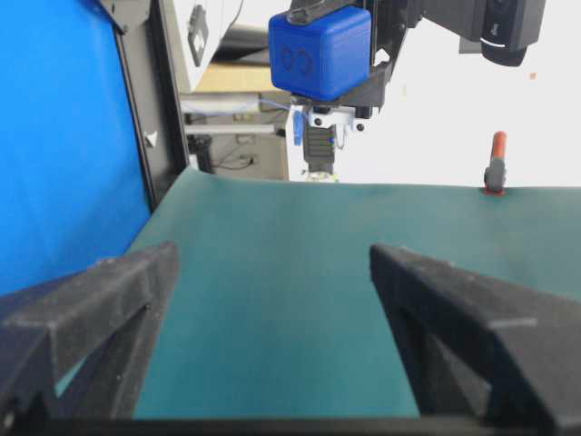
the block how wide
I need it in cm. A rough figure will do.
6cm

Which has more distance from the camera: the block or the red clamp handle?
The red clamp handle

